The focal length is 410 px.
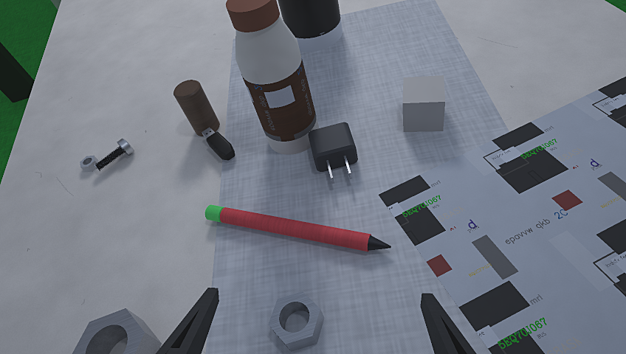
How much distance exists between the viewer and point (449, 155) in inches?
11.30

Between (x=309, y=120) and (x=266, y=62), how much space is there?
63 millimetres

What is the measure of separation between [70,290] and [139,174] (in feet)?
0.34

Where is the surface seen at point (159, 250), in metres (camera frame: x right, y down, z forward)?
(-0.108, 0.052, 0.286)

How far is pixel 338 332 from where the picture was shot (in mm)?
225

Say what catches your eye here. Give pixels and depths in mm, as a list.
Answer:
- nut (289, 309): 231 mm
- bottle (273, 74): 259 mm
- cylinder (195, 106): 328 mm
- charger (333, 147): 285 mm
- pen (295, 228): 261 mm
- cube (424, 103): 285 mm

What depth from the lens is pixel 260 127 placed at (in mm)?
344

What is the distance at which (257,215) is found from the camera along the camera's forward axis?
0.27 m

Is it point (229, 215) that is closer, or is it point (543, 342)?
point (543, 342)

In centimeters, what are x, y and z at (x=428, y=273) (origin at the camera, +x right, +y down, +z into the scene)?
(6.7, 5.6, 23.6)

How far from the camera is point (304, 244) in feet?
0.87

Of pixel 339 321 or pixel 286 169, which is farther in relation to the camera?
pixel 286 169

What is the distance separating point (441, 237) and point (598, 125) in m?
0.14

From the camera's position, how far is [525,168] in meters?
0.27

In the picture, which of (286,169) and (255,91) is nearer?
(255,91)

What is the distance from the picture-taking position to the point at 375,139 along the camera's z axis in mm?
310

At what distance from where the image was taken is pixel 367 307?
0.755 feet

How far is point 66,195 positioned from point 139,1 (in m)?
0.34
